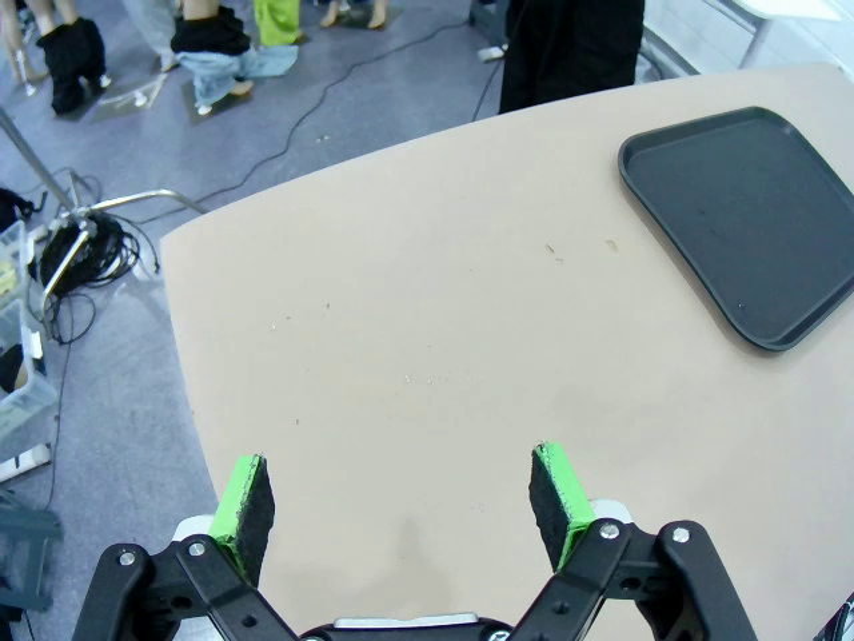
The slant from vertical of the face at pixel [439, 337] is 90 degrees.
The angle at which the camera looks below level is 64 degrees.
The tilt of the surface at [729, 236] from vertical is 90 degrees.
